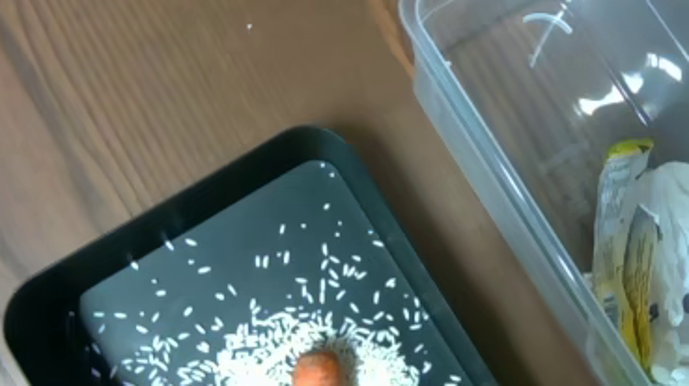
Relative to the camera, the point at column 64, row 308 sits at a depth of 0.345 metres.
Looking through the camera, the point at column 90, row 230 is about 0.357 metres away.
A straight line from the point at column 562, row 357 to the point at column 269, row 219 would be 0.187 metres long.
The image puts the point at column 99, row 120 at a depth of 0.367 metres.
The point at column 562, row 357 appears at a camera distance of 0.336 metres.
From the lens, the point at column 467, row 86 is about 0.362 metres away.
